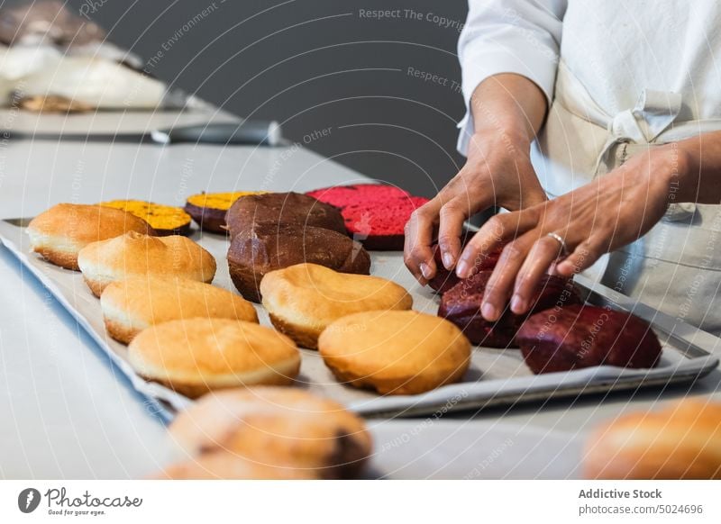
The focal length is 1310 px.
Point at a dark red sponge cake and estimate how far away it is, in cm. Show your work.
Location: (586, 340)
Edges: (515, 338), (658, 340)
Apparent size = √((658 - 515)² + (340 - 338)²) = 143 px
Actual size ≈ 9.0 cm
Depth = focal length × actual size / apparent size = 1310 × 9.0 / 143 = 82.4 cm
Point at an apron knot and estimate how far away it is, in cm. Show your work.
Location: (639, 124)
Edges: (594, 169), (677, 93)
Apparent size = √((677 - 594)² + (169 - 93)²) = 113 px
Actual size ≈ 9.2 cm
Depth = focal length × actual size / apparent size = 1310 × 9.2 / 113 = 106.7 cm
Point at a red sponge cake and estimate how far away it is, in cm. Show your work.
Location: (372, 212)
Edges: (311, 191), (405, 224)
Apparent size = √((405 - 311)² + (224 - 191)²) = 100 px
Actual size ≈ 8.8 cm
Depth = focal length × actual size / apparent size = 1310 × 8.8 / 100 = 115.3 cm
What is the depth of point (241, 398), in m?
0.75
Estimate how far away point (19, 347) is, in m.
0.86
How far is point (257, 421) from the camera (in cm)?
73.1
